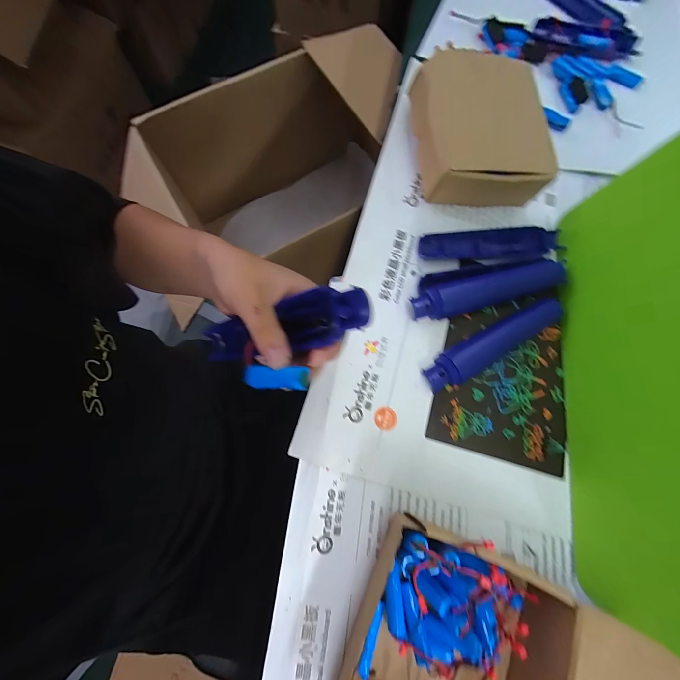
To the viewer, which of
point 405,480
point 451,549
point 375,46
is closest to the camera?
point 451,549

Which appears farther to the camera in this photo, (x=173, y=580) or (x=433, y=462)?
(x=173, y=580)

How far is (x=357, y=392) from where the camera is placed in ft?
1.01

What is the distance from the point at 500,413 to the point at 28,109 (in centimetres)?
124.9

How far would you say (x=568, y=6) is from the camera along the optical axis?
45.6cm

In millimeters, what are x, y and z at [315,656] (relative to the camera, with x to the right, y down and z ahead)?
(-21, 265, 249)

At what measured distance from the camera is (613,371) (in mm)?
356

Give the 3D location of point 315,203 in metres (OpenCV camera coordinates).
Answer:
(-0.066, -0.374, 0.811)

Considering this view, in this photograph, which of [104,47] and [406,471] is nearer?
[406,471]

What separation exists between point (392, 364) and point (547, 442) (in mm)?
176

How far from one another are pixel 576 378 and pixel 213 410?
0.48 metres

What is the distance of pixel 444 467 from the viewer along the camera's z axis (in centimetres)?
29.5

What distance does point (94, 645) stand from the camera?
11.38 inches

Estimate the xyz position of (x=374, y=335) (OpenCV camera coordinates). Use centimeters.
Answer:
(3.7, -0.5, 32.2)

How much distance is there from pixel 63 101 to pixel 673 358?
1.35m

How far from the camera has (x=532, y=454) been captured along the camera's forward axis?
0.989 ft

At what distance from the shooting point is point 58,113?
30.92 inches

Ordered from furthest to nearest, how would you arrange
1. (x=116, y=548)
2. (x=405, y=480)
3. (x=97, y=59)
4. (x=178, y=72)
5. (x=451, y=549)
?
(x=178, y=72) → (x=97, y=59) → (x=116, y=548) → (x=405, y=480) → (x=451, y=549)

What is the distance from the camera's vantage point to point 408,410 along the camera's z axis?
30.7 cm

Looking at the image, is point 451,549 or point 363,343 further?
point 363,343

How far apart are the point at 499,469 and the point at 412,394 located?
0.363ft

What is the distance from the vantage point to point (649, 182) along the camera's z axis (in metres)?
0.27

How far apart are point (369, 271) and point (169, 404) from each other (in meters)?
0.31
